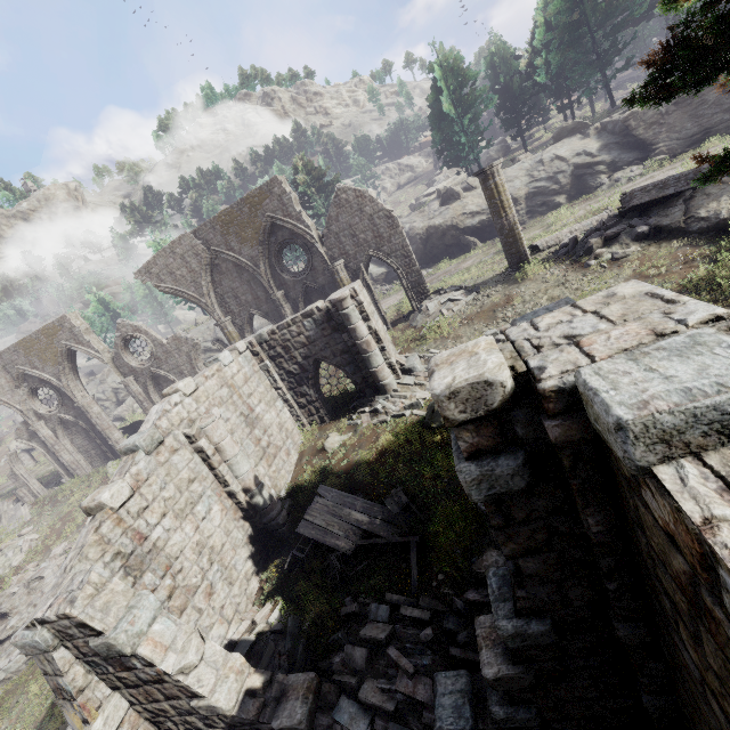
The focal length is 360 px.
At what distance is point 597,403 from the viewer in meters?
2.03

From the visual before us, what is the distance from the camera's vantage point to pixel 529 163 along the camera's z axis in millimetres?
28234

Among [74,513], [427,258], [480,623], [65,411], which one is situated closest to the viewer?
[480,623]

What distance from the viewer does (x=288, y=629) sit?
873 centimetres

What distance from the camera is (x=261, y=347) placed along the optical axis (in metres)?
14.7

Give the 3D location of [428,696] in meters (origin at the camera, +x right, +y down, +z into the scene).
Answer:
(1.08, 5.66, 6.23)

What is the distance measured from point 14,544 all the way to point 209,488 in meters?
20.0

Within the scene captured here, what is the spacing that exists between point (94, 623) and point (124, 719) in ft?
8.01

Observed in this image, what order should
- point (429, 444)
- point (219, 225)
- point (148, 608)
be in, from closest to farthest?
1. point (148, 608)
2. point (429, 444)
3. point (219, 225)

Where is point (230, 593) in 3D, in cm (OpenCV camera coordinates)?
(-357, 609, 973)

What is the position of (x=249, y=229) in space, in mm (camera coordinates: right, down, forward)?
(-6195, -7233, 19531)

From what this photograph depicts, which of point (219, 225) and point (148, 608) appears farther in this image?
point (219, 225)

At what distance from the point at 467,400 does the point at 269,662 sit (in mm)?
8740

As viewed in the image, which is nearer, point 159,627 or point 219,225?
point 159,627

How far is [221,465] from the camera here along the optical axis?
10.7 m

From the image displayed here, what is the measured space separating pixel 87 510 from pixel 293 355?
826 centimetres

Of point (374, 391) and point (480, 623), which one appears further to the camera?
point (374, 391)

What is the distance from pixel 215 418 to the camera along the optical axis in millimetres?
10703

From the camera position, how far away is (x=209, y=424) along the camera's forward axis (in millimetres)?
10516

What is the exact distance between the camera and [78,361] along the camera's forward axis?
73.8m

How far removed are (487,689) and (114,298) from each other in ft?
308

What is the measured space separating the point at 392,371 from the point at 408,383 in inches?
30.6

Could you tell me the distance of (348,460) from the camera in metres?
13.0
